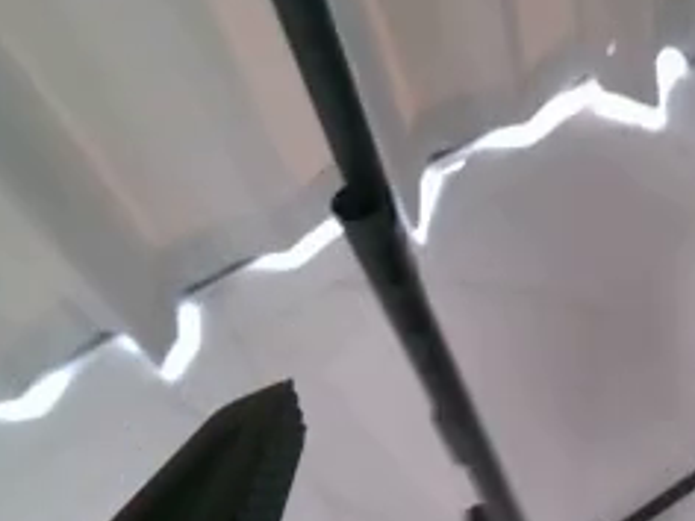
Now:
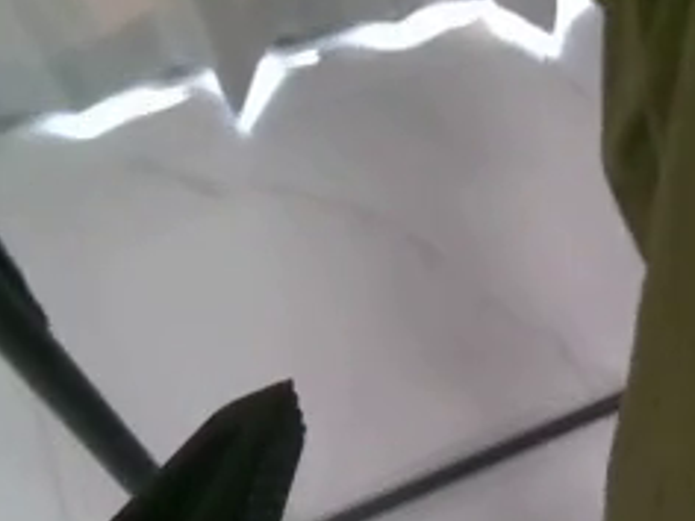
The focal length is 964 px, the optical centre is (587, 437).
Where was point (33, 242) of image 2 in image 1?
[279, 362]
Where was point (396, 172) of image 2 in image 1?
[555, 252]
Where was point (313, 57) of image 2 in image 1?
[460, 164]
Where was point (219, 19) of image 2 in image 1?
[393, 151]
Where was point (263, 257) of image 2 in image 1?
[467, 343]
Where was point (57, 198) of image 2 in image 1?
[286, 322]
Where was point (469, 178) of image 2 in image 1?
[616, 246]
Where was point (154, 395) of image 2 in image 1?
[414, 471]
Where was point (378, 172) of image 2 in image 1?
[540, 254]
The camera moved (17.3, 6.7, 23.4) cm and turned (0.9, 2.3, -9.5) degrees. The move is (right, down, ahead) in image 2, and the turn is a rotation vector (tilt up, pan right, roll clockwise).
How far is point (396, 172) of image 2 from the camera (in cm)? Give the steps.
Same point in image 1: (555, 252)
Lens distortion: small
Without the rotation = (555, 252) rotated by (-0.9, -2.3, 9.5) degrees = (546, 261)
Disparity in x = 546 - 396 = 150 px
Pixels from centre = 546 - 587 = -41 px
Depth = (focal length * move right - pixels from centre * move ahead) / disparity = (964 * 17.3 - (-41) * 23.4) / 150 = (16677.2 - (-959.4)) / 150 = 17636.6 / 150 = 117.6 cm
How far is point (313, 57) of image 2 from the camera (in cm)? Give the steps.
Same point in image 1: (460, 164)
Lens distortion: small
Without the rotation = (460, 164) rotated by (-0.9, -2.3, 9.5) degrees = (467, 158)
Disparity in x = 467 - 313 = 154 px
Pixels from centre = 467 - 587 = -120 px
Depth = (focal length * move right - pixels from centre * move ahead) / disparity = (964 * 17.3 - (-120) * 23.4) / 154 = (16677.2 - (-2808)) / 154 = 19485.2 / 154 = 126.5 cm
